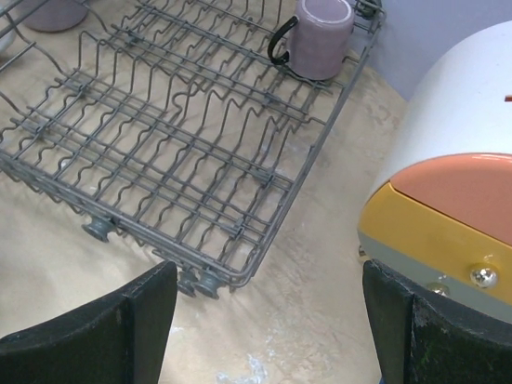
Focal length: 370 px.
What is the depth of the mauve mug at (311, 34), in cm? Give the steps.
Physical size ≈ 9.5 cm
Endpoints: (282, 26), (348, 45)
Size in pixels = √((348 − 282)² + (45 − 26)²) = 69 px
Distance from the camera = focal length × physical size / size in pixels = 370 × 9.5 / 69 = 50.9 cm
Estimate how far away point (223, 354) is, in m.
0.392
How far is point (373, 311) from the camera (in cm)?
13.5
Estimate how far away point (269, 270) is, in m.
0.435
